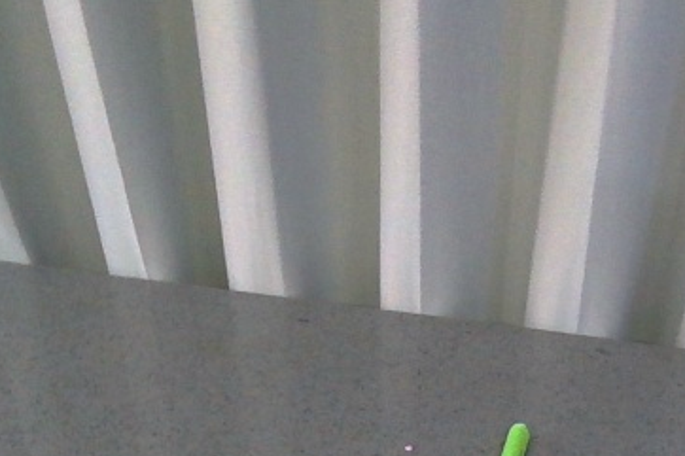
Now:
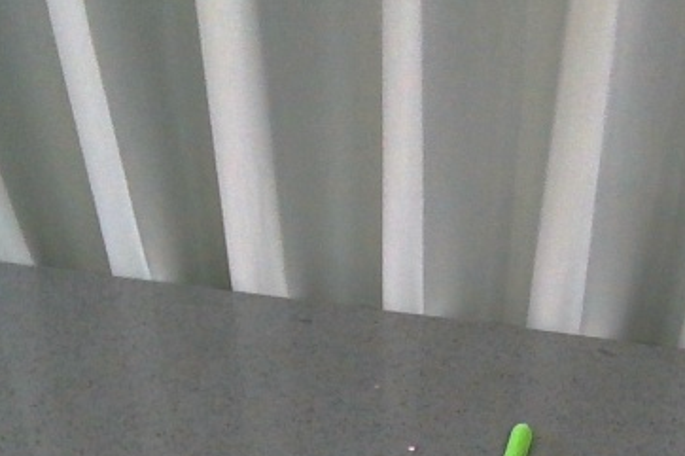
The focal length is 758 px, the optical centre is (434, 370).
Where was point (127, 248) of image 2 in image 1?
[124, 248]
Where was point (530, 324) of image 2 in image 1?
[528, 323]
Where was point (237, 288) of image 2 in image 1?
[234, 287]
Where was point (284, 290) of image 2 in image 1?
[281, 289]
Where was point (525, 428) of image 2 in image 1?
[522, 428]
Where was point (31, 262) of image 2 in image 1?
[28, 261]
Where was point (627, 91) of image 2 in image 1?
[624, 90]
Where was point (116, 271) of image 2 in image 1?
[113, 270]
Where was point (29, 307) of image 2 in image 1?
[25, 307]
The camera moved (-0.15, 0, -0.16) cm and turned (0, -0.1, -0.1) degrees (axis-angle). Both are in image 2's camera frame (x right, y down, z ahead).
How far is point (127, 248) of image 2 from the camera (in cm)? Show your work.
Same point in image 1: (124, 248)
Lens distortion: small
Corrected for the turn = (124, 248) rotated by (0, 0.1, 0.1) degrees = (126, 248)
Parallax in x = 126 − 127 = -1 px, too small to triangulate
Estimated depth ≈ 75.8 cm
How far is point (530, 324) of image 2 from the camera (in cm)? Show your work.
Same point in image 1: (528, 323)
Lens distortion: small
Corrected for the turn = (528, 323) rotated by (0, 0.1, 0.1) degrees = (529, 323)
Parallax in x = 529 − 530 = -1 px, too small to triangulate
Estimated depth ≈ 72.7 cm
